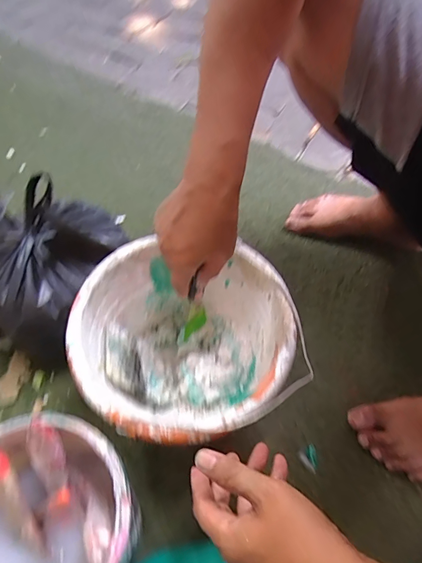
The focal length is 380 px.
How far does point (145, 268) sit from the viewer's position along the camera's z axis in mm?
496

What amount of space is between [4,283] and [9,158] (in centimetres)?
45.6

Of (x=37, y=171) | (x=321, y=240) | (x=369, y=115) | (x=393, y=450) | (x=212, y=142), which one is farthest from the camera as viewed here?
(x=37, y=171)

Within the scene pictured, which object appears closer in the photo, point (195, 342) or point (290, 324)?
point (290, 324)

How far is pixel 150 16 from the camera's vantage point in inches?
48.87

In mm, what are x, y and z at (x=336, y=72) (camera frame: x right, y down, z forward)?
(139, -231, 424)

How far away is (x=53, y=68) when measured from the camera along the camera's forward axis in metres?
1.03

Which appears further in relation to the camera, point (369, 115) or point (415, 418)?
point (415, 418)

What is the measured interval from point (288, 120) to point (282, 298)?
61.2cm

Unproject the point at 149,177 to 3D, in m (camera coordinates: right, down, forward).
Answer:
(-0.125, -0.213, 0.783)

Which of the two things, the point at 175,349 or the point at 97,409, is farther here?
the point at 175,349

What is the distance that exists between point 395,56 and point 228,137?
19.4 cm

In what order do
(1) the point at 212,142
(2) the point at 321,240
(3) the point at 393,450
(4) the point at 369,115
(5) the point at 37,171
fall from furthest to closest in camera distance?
(5) the point at 37,171
(2) the point at 321,240
(3) the point at 393,450
(4) the point at 369,115
(1) the point at 212,142

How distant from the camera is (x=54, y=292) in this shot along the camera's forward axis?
486 mm

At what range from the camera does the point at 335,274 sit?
0.65m

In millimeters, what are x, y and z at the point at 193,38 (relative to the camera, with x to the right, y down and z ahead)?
(-52, -724, 1139)

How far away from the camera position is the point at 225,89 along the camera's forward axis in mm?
350

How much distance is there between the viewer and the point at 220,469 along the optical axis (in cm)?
29.6

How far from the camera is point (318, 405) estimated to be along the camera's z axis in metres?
0.52

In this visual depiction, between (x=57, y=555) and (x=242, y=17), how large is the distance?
20.58 inches

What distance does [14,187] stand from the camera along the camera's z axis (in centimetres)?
79.2

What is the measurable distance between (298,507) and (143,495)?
253mm

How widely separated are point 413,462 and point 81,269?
0.48 m
